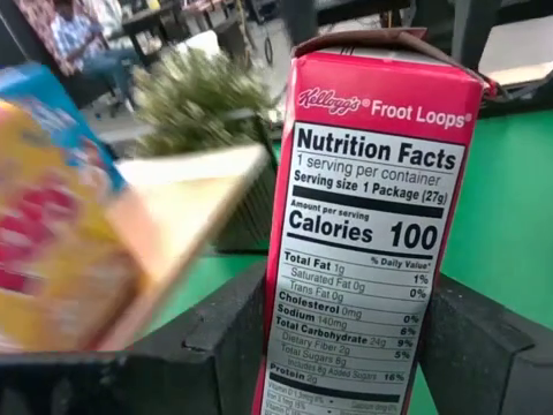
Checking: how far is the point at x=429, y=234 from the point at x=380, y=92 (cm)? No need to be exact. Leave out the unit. 3
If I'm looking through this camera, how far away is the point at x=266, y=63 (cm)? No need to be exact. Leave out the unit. 441
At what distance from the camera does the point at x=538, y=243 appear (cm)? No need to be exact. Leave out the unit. 33
